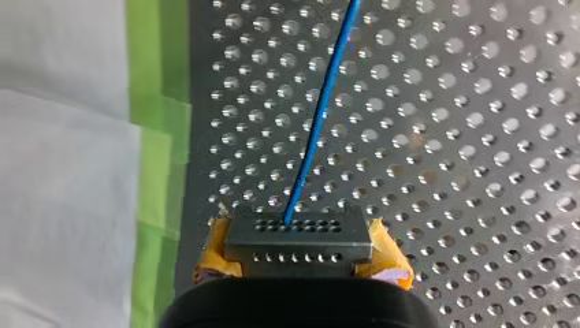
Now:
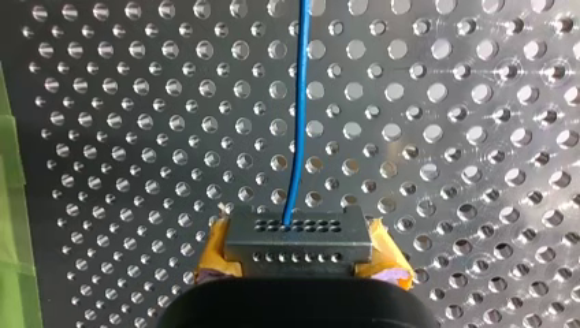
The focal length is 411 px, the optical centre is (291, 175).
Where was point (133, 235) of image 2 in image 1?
hidden
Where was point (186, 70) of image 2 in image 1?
[358, 86]
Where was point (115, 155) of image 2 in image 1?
[276, 149]
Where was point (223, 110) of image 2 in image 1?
[383, 123]
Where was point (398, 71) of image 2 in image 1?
[554, 112]
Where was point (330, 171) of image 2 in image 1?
[471, 188]
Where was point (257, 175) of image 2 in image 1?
[402, 183]
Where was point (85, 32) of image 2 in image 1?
[273, 43]
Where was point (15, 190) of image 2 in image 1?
[177, 166]
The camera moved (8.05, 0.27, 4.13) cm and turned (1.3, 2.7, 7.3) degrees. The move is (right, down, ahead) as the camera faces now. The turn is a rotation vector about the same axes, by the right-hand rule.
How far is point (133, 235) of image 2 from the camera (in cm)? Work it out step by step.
In image 1: hidden, so can't triangulate
Estimated depth: about 26.6 cm
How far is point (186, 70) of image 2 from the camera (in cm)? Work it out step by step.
In image 1: (358, 86)
Lens distortion: small
Without the rotation = (358, 86) rotated by (-1.3, -2.7, -7.3) degrees = (327, 90)
Disparity in x = 327 - 186 = 141 px
Pixels from centre = 327 - 291 = 36 px
Depth = (focal length * move right - pixels from centre * move ahead) / disparity = (411 * 8.05 - 36 * 4.13) / 141 = (3308.55 - 148.68) / 141 = 3159.87 / 141 = 22.4 cm
